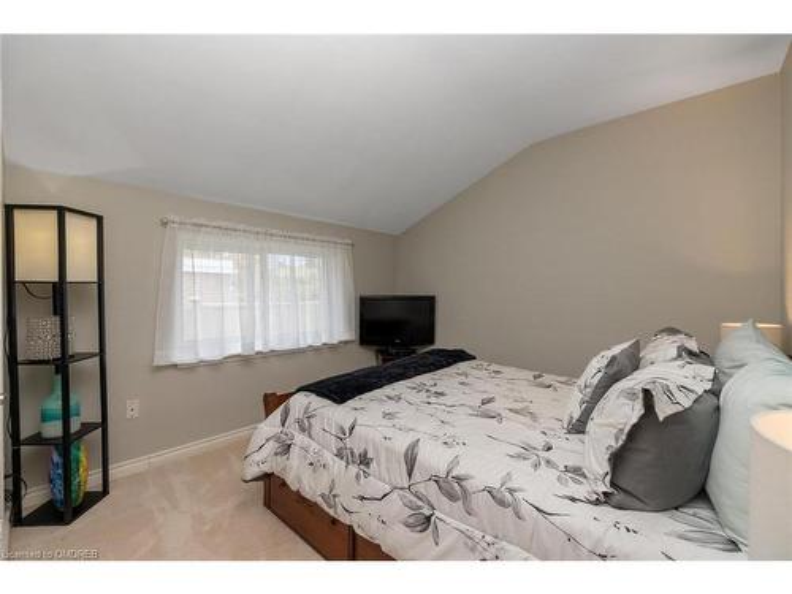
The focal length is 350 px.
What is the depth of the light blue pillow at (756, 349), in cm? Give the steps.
Edges: (713, 358), (791, 358)
Physical span ≈ 30.3 cm
Span in pixels = 791 - 713 = 78 px
Distance = focal length · physical span / span in pixels = 350 · 30.3 / 78 = 136.0 cm
